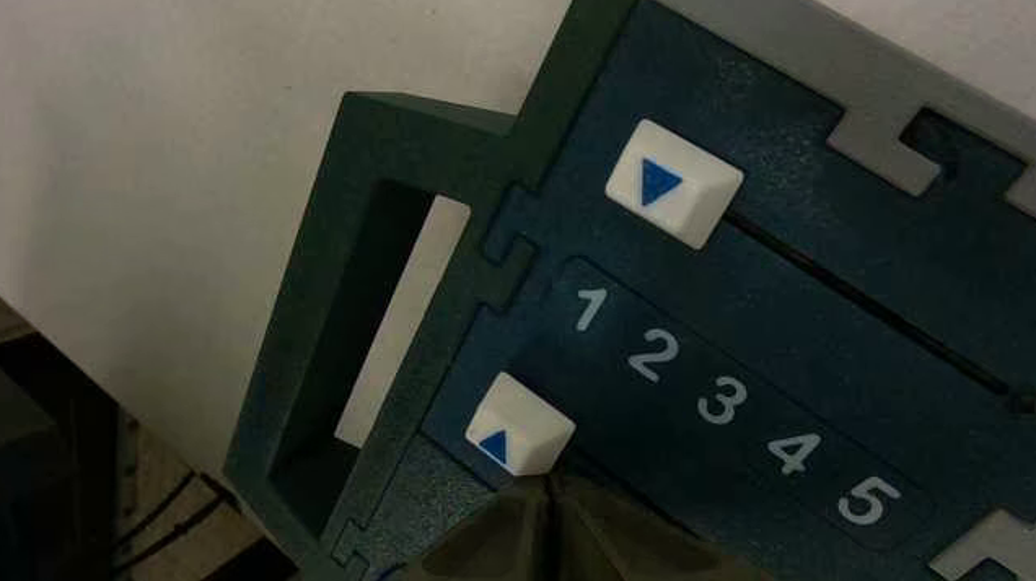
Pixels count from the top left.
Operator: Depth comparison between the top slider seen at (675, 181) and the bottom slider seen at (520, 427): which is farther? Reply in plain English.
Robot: Between the top slider seen at (675, 181) and the bottom slider seen at (520, 427), the more distant from the lens is the bottom slider.
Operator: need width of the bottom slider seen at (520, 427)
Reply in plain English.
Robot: Edge to edge, the bottom slider seen at (520, 427) spans 1.9cm.
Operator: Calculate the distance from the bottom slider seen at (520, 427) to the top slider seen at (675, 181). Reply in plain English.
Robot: In the real scene, the bottom slider seen at (520, 427) and the top slider seen at (675, 181) are separated by 5.8cm, point to point.
